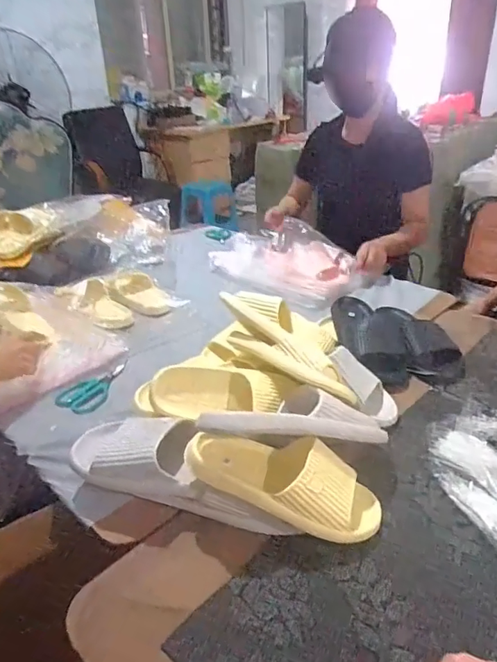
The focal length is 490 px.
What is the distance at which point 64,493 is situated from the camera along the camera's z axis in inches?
25.64

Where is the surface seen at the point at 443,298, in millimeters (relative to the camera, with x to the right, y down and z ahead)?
(490, -83, 1218)

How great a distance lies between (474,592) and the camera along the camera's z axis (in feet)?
1.736

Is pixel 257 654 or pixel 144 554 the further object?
pixel 144 554

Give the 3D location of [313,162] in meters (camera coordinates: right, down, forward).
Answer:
(0.202, -0.525, 1.514)

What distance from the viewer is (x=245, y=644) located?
484 mm

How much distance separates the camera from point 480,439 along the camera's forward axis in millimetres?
716

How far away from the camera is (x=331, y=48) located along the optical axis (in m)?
1.282

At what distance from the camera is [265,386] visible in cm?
71.3

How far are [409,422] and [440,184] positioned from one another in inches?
84.67

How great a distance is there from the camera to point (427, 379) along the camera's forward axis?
2.835 feet

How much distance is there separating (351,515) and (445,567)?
11.6 cm

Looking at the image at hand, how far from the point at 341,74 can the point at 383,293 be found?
60.9 centimetres

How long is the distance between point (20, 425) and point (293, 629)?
53.1 cm

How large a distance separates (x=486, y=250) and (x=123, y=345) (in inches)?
82.60

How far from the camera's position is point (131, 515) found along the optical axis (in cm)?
63.7

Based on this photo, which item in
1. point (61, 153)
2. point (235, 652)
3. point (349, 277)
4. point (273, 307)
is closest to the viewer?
point (235, 652)

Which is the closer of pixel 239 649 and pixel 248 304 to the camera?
pixel 239 649

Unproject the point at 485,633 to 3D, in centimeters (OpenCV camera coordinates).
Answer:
(24.1, 30.9, 49.4)

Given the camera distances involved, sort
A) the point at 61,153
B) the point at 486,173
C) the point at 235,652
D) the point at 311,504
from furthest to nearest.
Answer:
the point at 486,173
the point at 61,153
the point at 311,504
the point at 235,652

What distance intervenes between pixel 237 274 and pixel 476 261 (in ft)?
5.460

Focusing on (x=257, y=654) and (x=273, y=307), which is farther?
(x=273, y=307)

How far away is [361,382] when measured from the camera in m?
0.772
